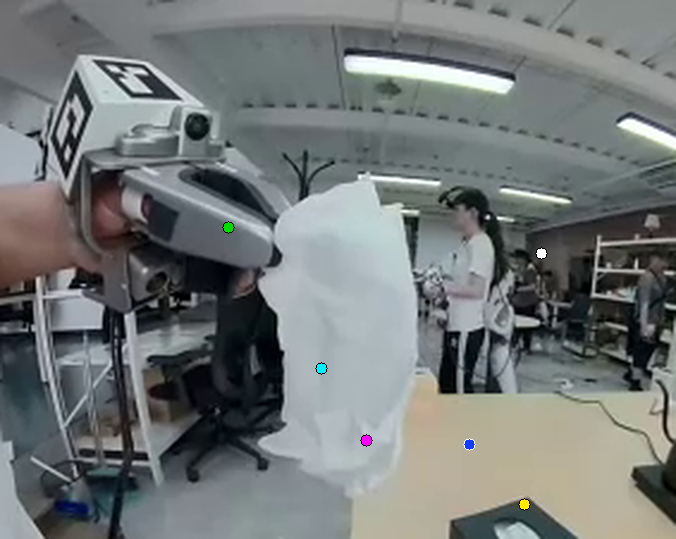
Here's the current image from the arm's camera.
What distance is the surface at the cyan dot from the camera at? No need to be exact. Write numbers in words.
seventeen centimetres
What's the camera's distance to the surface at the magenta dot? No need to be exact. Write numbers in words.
fifteen centimetres
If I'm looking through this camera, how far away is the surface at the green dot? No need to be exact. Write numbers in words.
twenty centimetres
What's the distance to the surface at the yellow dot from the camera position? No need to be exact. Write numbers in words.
thirty-one centimetres
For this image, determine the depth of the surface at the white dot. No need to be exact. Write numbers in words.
five hundred twenty-six centimetres
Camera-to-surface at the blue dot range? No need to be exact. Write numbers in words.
sixty-one centimetres
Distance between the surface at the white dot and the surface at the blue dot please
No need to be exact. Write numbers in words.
five hundred fifty-five centimetres
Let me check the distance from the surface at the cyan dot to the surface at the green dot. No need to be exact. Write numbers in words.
nine centimetres
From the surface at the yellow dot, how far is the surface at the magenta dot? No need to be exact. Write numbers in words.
thirty-one centimetres
